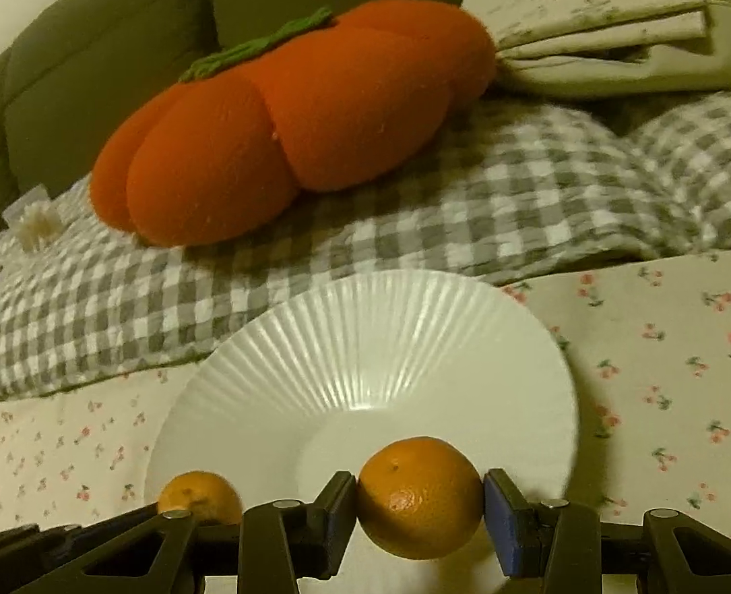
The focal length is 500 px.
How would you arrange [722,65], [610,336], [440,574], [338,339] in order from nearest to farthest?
[440,574]
[610,336]
[338,339]
[722,65]

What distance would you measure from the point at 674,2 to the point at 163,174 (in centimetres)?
41.2

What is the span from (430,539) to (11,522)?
1.230 ft

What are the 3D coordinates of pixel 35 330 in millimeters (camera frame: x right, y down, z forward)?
(-320, 20, 411)

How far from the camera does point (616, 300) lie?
0.252 m

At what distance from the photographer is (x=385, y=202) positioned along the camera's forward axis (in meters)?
0.342

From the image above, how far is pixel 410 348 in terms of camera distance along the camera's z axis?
0.266 meters

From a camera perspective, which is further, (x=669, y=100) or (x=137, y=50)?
(x=137, y=50)

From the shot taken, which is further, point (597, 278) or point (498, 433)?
point (597, 278)

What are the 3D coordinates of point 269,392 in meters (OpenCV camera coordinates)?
(-0.055, 0.053, 0.279)

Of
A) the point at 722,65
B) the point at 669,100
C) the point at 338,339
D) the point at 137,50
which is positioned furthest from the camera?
the point at 137,50

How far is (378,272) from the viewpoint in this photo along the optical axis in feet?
0.962

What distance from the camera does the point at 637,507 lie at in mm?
175

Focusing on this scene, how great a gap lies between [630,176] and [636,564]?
302 millimetres

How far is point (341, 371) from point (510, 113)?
274 millimetres

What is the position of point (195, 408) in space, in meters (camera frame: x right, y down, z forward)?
(-0.097, 0.061, 0.269)

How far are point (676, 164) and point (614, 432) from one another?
9.32 inches

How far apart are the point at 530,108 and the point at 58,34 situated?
37.84 inches

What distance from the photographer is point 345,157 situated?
30.9cm

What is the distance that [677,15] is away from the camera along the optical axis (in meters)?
0.312

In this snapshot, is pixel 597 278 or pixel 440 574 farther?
pixel 597 278

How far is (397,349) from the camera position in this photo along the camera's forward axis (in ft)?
0.887

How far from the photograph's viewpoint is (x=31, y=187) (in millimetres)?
919
